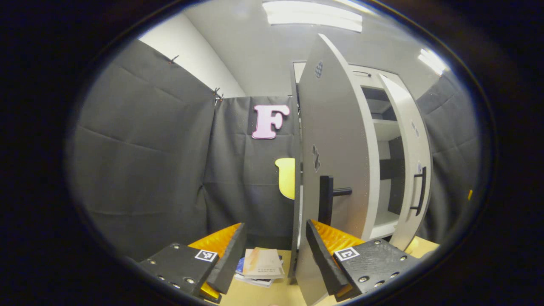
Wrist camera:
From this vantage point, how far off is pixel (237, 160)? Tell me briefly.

Roughly 100.2 cm.

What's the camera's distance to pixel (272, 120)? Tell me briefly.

110.5 cm from the camera.

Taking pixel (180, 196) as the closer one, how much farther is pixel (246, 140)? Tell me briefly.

Around 36.1 cm deeper.

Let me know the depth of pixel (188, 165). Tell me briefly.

I'd estimate 82.5 cm.

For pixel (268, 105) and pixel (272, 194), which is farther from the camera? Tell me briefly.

The farther one is pixel (268, 105).

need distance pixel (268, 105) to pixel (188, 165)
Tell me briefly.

approx 87.6 cm

